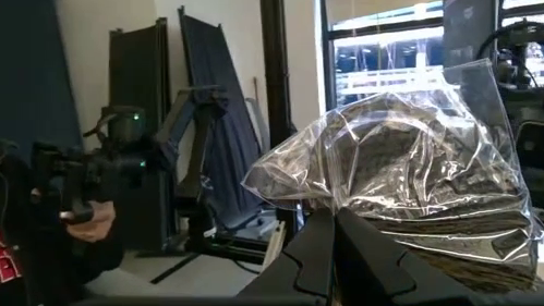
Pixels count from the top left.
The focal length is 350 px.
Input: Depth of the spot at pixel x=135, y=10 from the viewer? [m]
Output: 2.74
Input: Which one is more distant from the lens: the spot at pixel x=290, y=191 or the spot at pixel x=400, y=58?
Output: spot at pixel x=400, y=58
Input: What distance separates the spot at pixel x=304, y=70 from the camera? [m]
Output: 3.53
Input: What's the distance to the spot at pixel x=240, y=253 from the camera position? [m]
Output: 0.79
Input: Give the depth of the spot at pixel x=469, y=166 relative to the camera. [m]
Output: 0.13
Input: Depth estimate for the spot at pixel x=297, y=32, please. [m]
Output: 3.44
